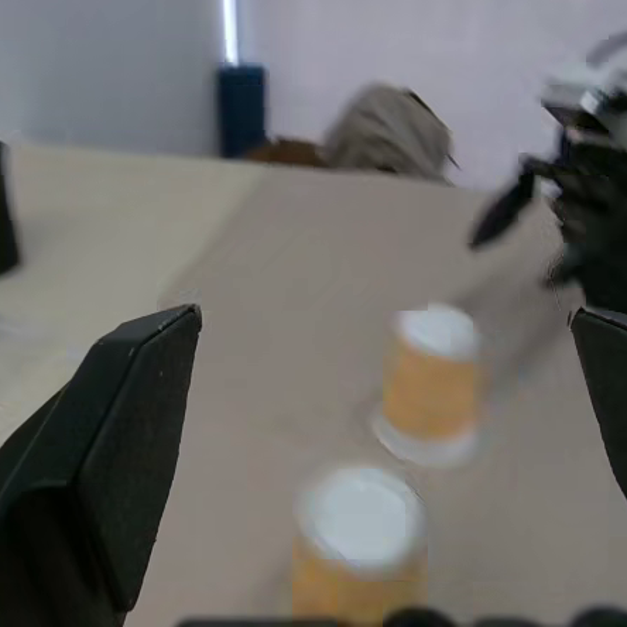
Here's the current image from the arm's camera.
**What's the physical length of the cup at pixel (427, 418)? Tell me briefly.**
Looks like 3.9 inches.

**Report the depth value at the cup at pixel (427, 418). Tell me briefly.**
About 13.2 inches from the camera.

